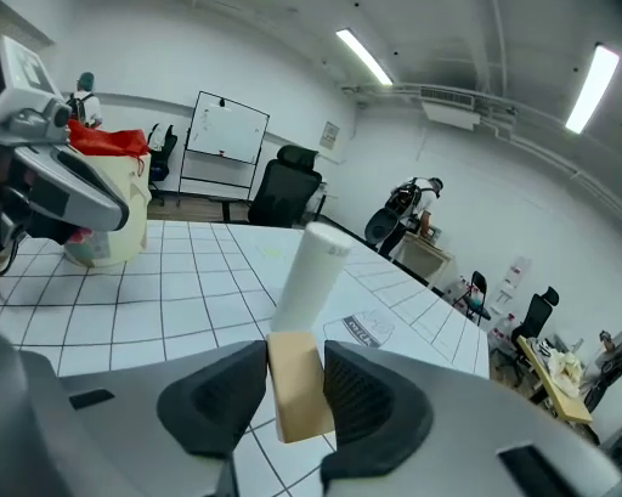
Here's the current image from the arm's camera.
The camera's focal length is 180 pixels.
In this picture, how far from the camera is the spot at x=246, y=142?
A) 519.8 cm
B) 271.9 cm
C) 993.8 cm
B
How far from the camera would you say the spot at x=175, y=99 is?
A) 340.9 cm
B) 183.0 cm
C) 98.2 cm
B
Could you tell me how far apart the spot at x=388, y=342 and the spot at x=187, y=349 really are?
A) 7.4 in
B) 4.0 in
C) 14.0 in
C
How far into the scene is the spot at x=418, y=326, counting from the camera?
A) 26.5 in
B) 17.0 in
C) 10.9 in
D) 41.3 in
B
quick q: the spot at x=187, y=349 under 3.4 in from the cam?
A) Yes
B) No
B
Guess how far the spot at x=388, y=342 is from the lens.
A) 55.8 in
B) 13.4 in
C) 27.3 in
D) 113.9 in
B
